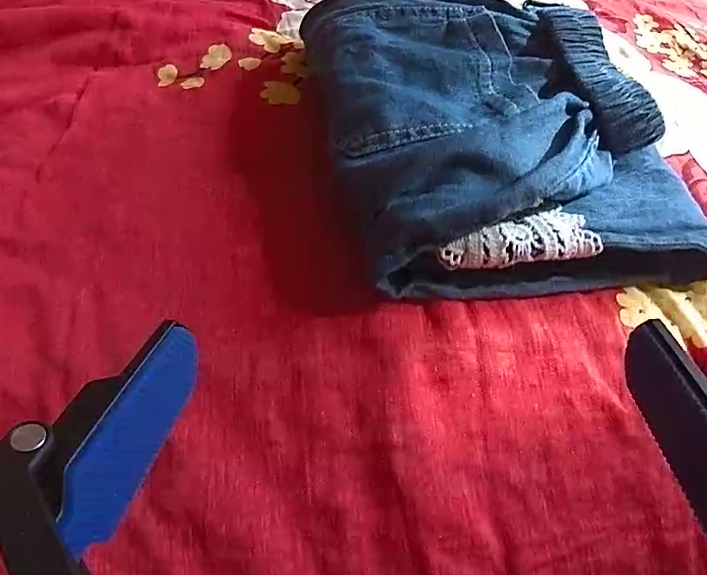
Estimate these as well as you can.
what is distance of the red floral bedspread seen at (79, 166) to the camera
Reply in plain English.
Somewhere near 24.7 cm.

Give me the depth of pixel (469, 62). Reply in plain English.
Somewhere near 23.3 cm.

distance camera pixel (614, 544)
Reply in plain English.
Approximately 15.9 cm.

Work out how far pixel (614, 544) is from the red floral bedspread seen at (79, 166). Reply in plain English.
They're about 29.2 cm apart.

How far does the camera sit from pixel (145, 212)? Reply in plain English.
Depth: 23.1 cm.

